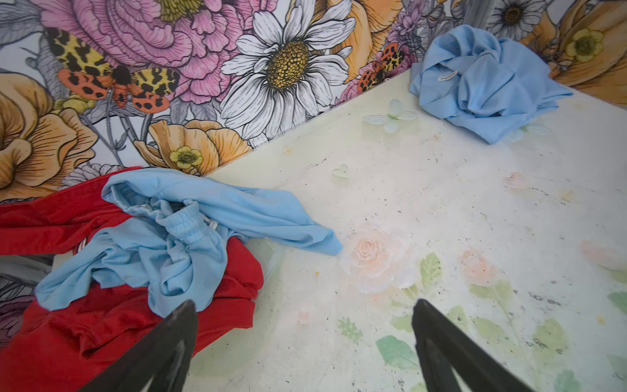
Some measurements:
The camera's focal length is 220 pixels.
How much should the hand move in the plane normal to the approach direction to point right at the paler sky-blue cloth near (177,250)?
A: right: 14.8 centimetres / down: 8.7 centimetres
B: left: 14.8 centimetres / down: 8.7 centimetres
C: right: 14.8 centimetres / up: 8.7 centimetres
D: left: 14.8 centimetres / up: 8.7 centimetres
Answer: B
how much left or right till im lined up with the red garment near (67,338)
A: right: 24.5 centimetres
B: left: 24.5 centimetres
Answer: B
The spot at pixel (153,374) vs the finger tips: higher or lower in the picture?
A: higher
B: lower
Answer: B
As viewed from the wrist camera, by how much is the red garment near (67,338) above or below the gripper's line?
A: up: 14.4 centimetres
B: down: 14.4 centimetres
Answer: B
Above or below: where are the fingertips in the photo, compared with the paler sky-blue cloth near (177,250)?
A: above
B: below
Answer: B
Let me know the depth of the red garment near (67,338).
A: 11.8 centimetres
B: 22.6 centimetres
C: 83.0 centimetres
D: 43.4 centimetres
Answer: B
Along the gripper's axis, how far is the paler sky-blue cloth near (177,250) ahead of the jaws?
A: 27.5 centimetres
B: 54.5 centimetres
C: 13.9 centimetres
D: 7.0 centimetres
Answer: C
